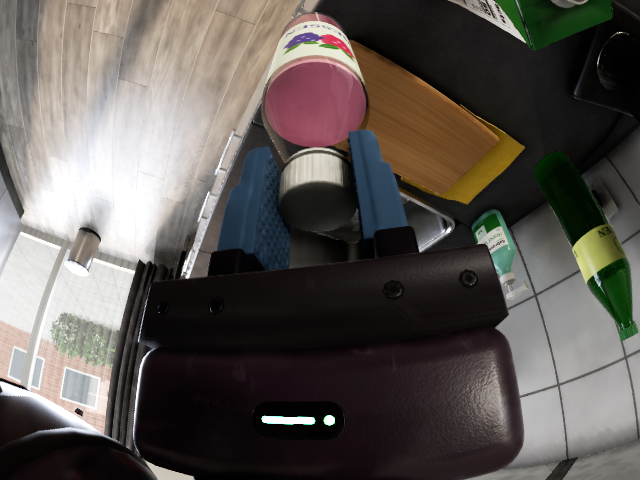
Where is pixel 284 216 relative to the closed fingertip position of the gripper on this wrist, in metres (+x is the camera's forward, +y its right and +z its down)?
(-0.008, -0.013, 0.021)

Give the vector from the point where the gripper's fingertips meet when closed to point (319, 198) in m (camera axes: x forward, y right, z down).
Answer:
(-0.017, 0.001, 0.015)

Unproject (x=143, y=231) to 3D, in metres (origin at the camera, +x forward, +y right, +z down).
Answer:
(2.094, -1.443, -0.069)

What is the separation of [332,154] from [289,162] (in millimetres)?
18

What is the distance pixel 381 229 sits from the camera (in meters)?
0.079

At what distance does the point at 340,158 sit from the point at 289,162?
0.021 m

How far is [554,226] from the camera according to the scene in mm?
494

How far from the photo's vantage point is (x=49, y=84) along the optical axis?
0.951 metres

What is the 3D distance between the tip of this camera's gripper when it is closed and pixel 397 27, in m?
0.278

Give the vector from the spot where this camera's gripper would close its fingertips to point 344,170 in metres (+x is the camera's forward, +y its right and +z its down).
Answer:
(-0.016, 0.011, 0.004)

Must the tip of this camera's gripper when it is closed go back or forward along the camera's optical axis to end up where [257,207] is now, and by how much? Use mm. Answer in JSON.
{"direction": "back", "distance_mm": 32}

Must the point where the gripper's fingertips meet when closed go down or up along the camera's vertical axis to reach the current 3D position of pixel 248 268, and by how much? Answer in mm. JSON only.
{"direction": "down", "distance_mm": 39}

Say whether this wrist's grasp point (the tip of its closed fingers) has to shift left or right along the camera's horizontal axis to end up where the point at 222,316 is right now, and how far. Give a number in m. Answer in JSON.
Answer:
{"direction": "left", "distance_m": 0.022}

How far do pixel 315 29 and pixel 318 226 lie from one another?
0.152 metres

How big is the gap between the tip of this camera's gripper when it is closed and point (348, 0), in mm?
265

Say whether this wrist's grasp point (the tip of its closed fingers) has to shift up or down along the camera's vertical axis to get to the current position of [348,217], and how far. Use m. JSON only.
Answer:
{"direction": "down", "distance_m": 0.021}

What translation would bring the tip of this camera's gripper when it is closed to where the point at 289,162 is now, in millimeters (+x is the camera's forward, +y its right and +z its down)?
(-10, -11, -1)

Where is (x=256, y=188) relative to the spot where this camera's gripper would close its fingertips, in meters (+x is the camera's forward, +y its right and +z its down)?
(-0.027, -0.021, 0.012)

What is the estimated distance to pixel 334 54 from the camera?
0.470 ft

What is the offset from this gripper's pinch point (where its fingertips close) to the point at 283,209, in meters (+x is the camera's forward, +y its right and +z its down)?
(-0.012, -0.013, 0.019)
